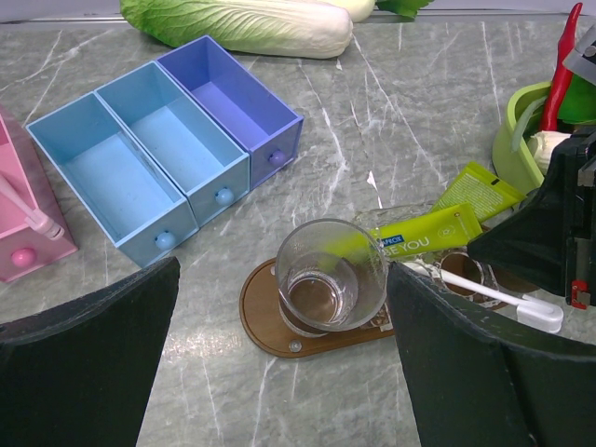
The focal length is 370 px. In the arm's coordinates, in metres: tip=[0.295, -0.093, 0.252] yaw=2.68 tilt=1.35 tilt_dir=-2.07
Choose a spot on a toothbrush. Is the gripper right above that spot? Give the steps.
Toothbrush: pixel (40, 223)
Where the gripper would land: (262, 346)
Error right in the picture ≈ -0.189 m
Error up in the picture ≈ 0.082 m
Picture right, in the arm's axes = (cos(yaw), sin(yaw)) = (cos(2.68), sin(2.68)) = (-0.895, 0.445)
Picture up, in the arm's axes = (-sin(yaw), cos(yaw)) = (-0.445, -0.895)
Move = error right · picture right + error up · picture up = -0.189 · (-0.895, 0.445) + 0.082 · (-0.445, -0.895) = (0.133, -0.157) m
Goal = tip + move = (0.295, -0.093) + (0.133, -0.157) = (0.428, -0.250) m
Distance to move = √(0.133² + (-0.157)²) = 0.206 m
Lined up (within 0.02 m)? 0.206 ≥ 0.02, so no
